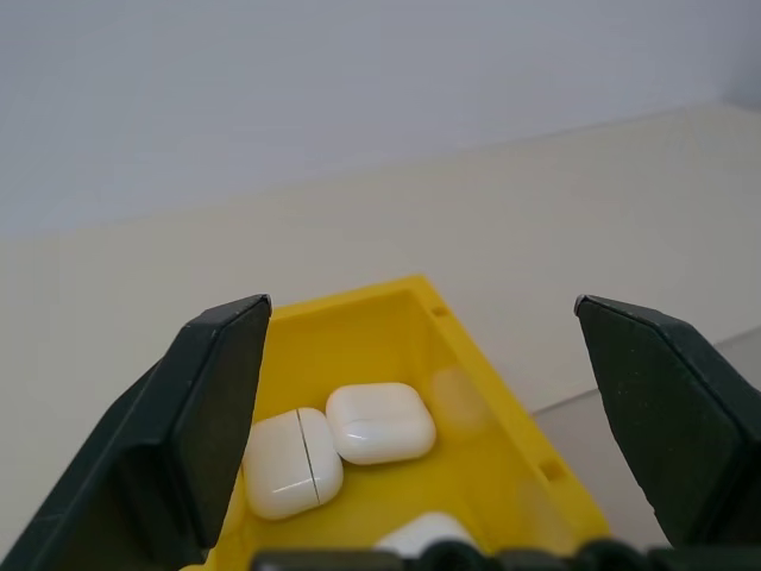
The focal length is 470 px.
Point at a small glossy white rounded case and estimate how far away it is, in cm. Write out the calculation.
Pixel: (379, 422)
Endpoints: (330, 429), (430, 415)
Apparent size = sqrt((430 - 330)^2 + (429 - 415)^2) = 101 px
Actual size: about 4.6 cm
Depth = focal length * actual size / apparent size = 470 * 4.6 / 101 = 21.4 cm
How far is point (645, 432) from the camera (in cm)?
7.8
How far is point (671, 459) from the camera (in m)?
0.071
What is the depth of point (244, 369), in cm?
8.3
